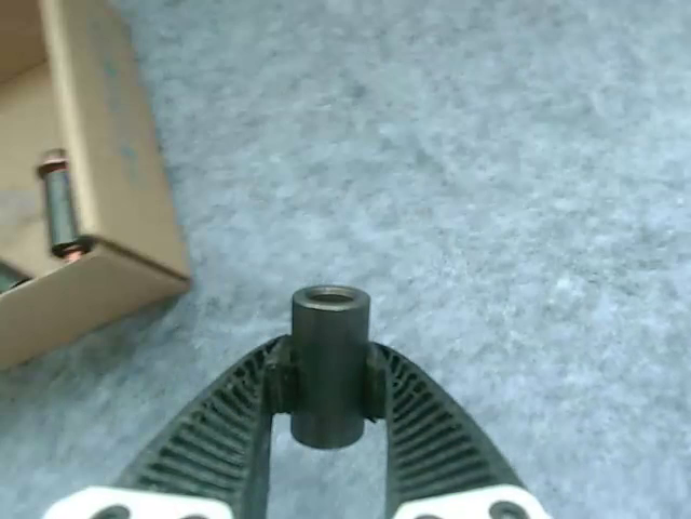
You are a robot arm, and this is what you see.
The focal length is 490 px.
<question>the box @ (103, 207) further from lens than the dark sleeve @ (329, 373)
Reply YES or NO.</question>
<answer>YES</answer>
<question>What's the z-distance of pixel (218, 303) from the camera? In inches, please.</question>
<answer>7.3 in</answer>
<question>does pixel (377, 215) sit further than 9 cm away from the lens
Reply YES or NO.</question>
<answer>YES</answer>
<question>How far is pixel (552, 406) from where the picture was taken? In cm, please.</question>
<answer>14.8 cm</answer>
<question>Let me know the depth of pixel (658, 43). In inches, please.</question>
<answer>6.8 in</answer>
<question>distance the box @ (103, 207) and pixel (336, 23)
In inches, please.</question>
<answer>4.9 in</answer>
